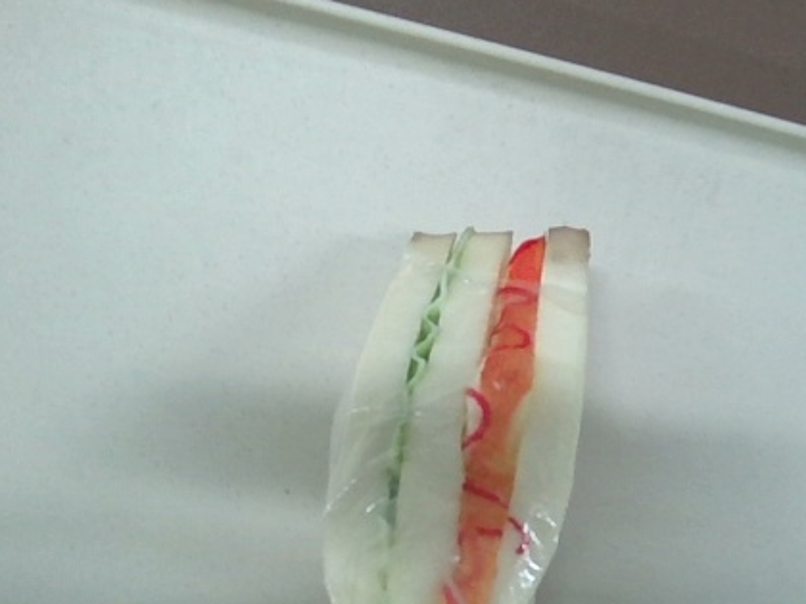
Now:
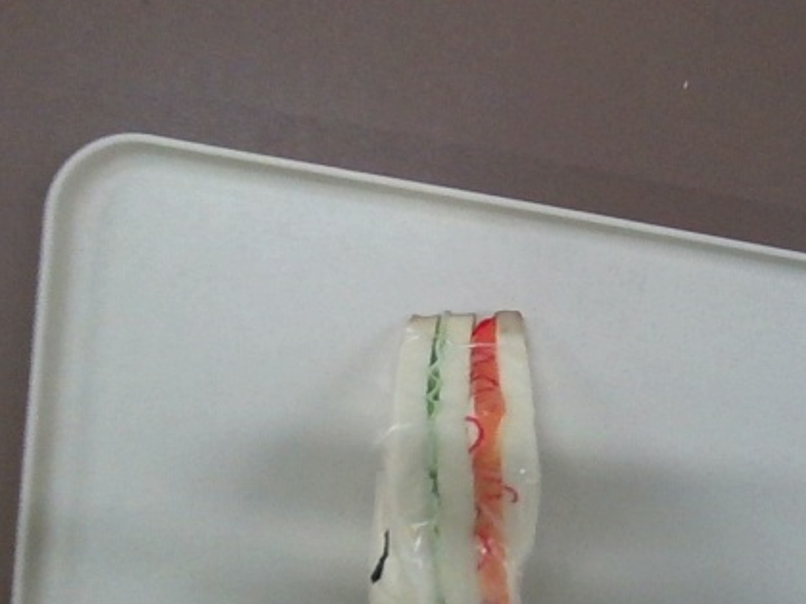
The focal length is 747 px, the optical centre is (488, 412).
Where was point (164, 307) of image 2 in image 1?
[39, 188]
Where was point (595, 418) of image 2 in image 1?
[639, 376]
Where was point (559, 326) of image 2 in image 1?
[597, 247]
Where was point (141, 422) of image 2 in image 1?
[4, 353]
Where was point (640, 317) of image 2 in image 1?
[706, 240]
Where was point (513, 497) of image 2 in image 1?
[534, 481]
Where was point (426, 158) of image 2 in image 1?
out of view
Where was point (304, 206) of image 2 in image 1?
[246, 51]
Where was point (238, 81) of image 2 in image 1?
out of view
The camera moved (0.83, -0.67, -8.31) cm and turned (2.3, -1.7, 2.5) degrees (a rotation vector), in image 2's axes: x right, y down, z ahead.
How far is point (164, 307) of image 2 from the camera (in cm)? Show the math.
In image 1: (39, 188)
Lens distortion: small
Without the rotation = (39, 188) rotated by (-2.3, 1.7, -2.5) degrees = (65, 243)
Parallax in x = 65 - 164 = -99 px
Pixels from centre = 65 - 488 = -423 px
Depth = (focal length * move right - pixels from centre * move ahead) / parallax = (747 * 0.83 - (-423) * (-8.31)) / (-99) = (620.01 - 3515.13) / (-99) = -2895.12 / (-99) = 29.2 cm
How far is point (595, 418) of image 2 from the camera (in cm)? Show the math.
In image 1: (639, 376)
Lens distortion: small
Without the rotation = (639, 376) rotated by (-2.3, 1.7, -2.5) degrees = (661, 399)
Parallax in x = 661 - 595 = 66 px
Pixels from centre = 661 - 488 = 173 px
Depth = (focal length * move right - pixels from centre * move ahead) / parallax = (747 * 0.83 - 173 * (-8.31)) / 66 = (620.01 - (-1437.63)) / 66 = 2057.64 / 66 = 31.2 cm
